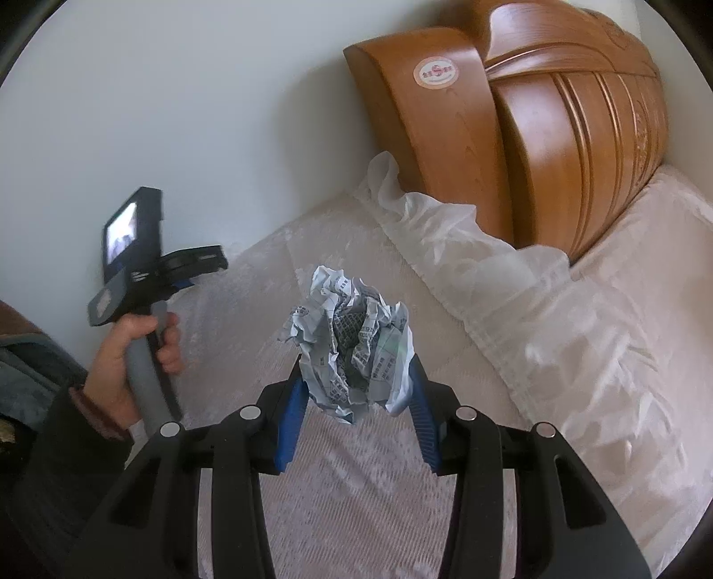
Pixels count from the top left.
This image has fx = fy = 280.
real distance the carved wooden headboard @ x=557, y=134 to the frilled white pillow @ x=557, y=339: 324 mm
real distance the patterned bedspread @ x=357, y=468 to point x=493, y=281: 165 mm
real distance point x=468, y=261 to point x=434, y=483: 167 mm
